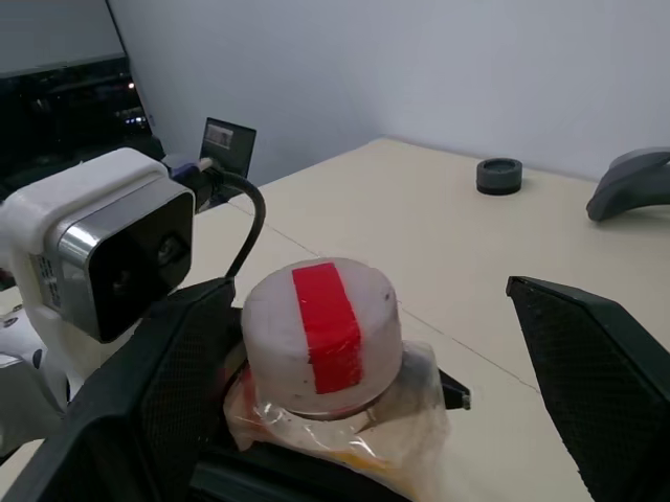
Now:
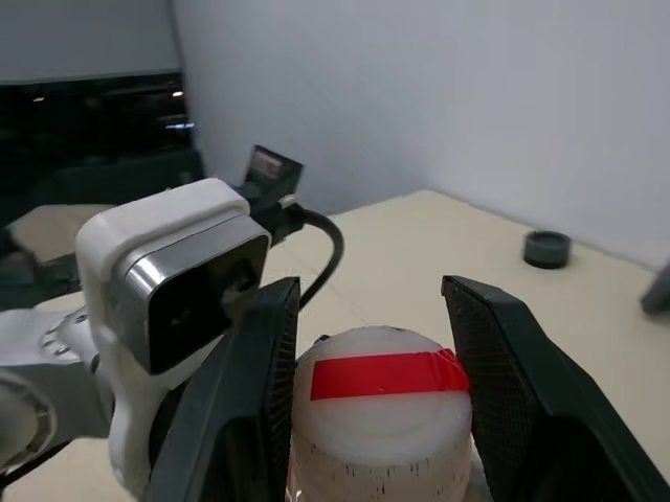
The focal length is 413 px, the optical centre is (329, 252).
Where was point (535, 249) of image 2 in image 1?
[487, 177]
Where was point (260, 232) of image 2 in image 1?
moved
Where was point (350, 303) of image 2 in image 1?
[306, 254]
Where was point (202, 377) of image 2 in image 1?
on the gripper
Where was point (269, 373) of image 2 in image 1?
on the gripper
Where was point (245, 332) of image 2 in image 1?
on the gripper
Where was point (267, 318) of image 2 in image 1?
on the gripper
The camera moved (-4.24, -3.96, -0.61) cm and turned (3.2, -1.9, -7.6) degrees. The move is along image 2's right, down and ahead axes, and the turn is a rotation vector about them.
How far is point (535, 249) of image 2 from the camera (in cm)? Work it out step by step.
Same point in image 1: (487, 177)
Lens distortion: small
With the camera's turn undone = (487, 177) rotated by (-3.2, 1.9, 7.6) degrees = (509, 222)
Shift in y = 222 - 249 = -27 px
Pixels from centre = 222 - 252 = -30 px
Depth = (focal length * move down - pixels from centre * move ahead) / shift = (413 * (-3.96) - (-30) * (-0.61)) / (-27) = (-1635.48 - 18.3) / (-27) = -1653.78 / (-27) = 61.3 cm
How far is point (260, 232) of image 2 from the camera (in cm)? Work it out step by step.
Same point in image 1: it moved, so can't triangulate
Estimated depth ≈ 12.1 cm
